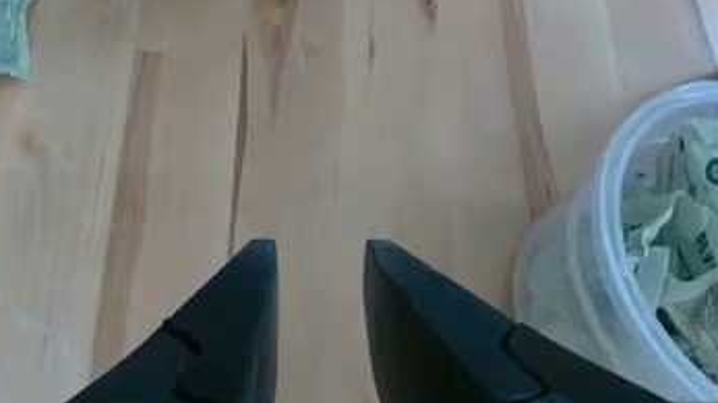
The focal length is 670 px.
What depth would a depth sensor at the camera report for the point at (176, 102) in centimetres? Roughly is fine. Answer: 26
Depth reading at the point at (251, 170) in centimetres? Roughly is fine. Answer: 26
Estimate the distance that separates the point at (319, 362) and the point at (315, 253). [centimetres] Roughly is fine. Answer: 4
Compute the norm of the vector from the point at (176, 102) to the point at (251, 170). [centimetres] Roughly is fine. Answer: 4
